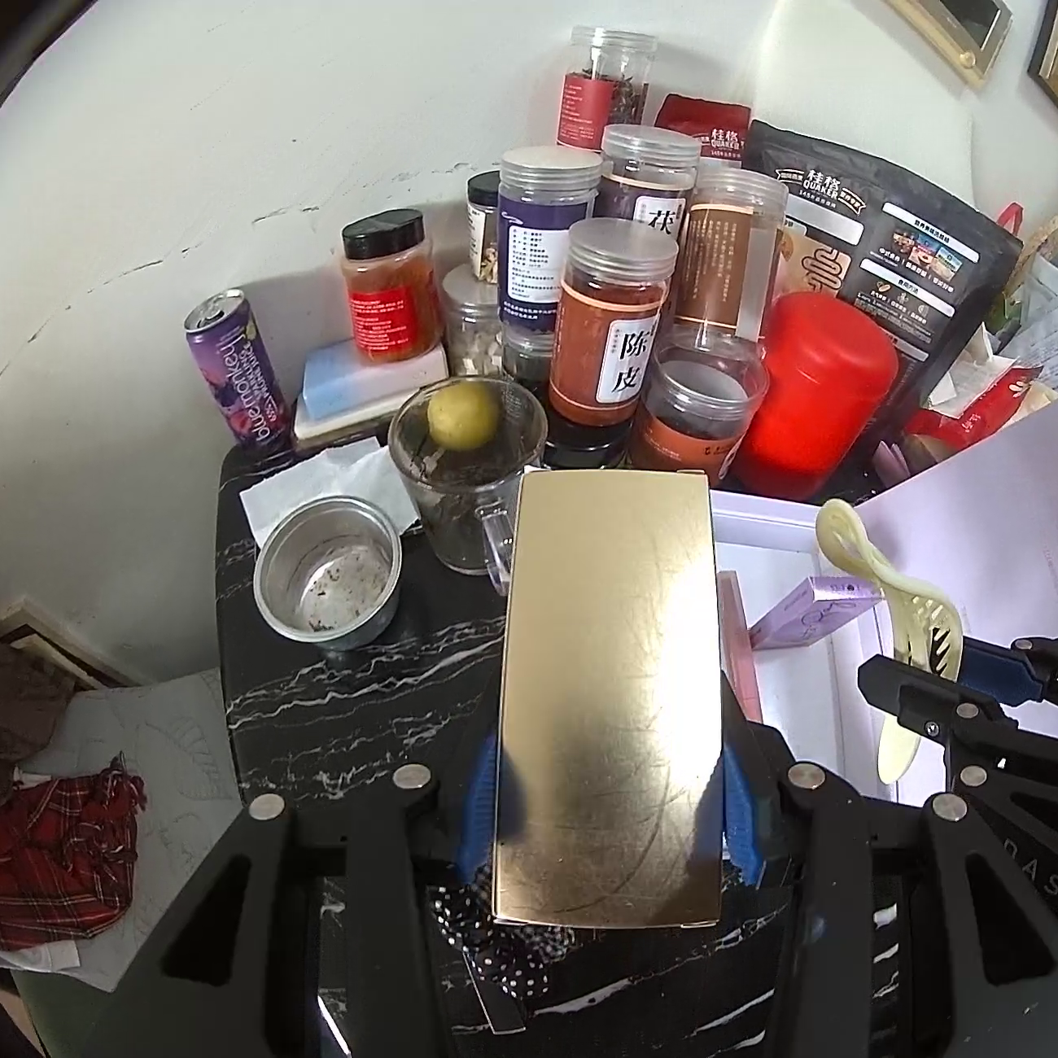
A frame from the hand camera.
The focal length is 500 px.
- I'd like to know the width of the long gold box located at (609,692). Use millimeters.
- About 44 millimeters across.
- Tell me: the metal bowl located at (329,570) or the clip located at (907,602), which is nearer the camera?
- It's the clip.
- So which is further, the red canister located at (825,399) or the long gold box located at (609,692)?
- My answer is the red canister.
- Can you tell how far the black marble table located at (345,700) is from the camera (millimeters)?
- I'd estimate 275 millimeters.
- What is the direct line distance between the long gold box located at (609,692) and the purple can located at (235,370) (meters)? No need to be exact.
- approx 0.37 meters
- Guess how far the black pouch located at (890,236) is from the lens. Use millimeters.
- Depth: 285 millimeters.
